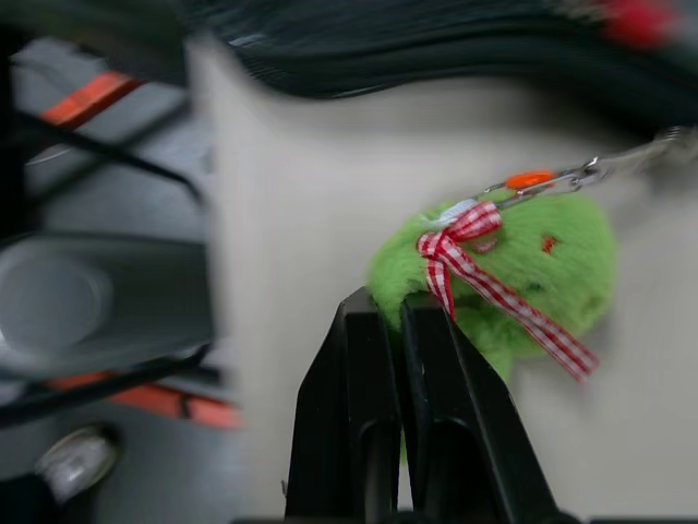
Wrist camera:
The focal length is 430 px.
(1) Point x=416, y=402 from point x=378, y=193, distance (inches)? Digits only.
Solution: 3.0
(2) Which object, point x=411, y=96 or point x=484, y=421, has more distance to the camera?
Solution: point x=411, y=96
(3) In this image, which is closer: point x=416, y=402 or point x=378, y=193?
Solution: point x=416, y=402
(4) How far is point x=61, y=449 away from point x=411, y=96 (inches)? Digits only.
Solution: 39.2
